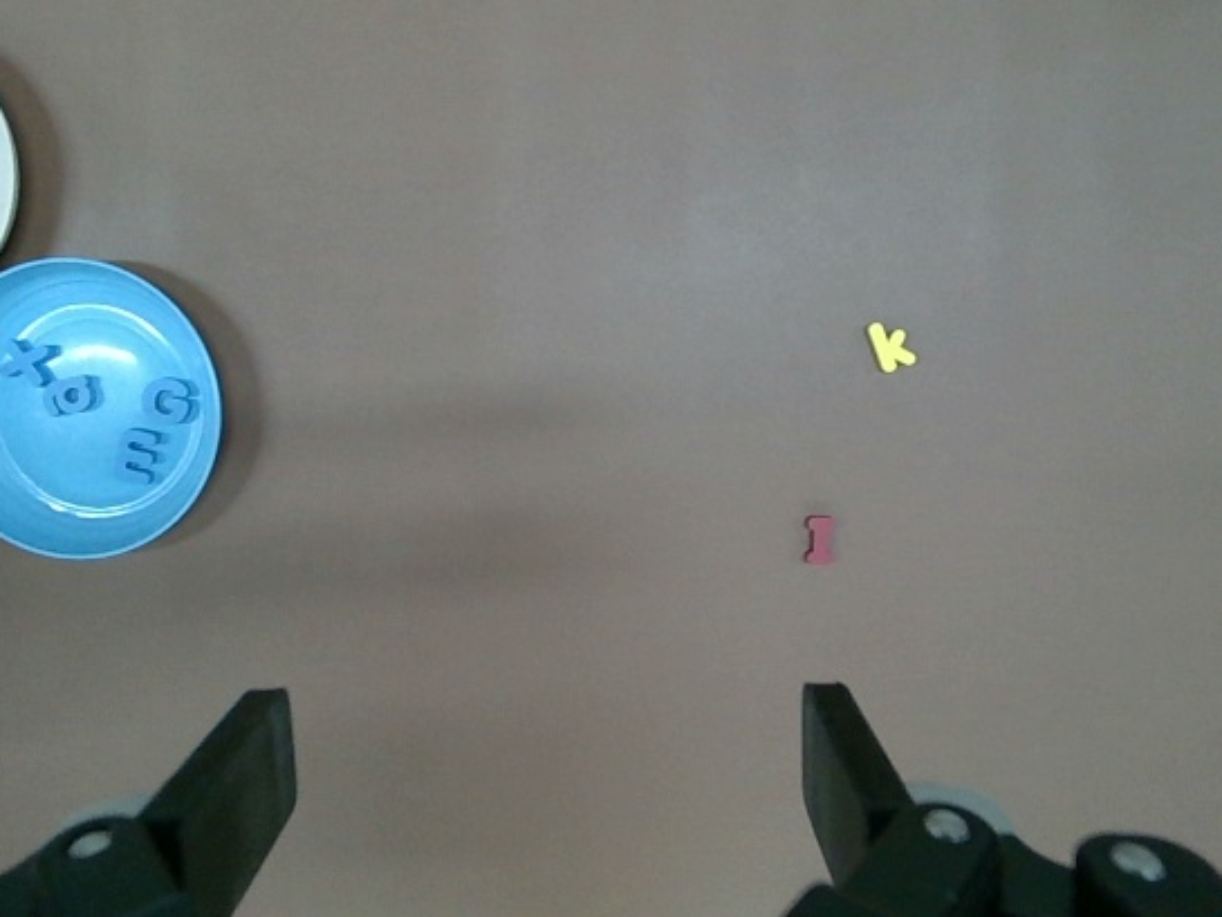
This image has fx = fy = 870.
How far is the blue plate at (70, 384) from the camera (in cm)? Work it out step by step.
Physical size ~ 19.7 cm
Opposite edges: (72, 261), (72, 557)
Apparent size = 557 - 261 = 296 px
Distance = focal length * physical size / apparent size = 870 * 19.7 / 296 = 57.9 cm
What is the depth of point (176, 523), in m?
0.591
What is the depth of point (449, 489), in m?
0.584
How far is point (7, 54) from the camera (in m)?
0.573
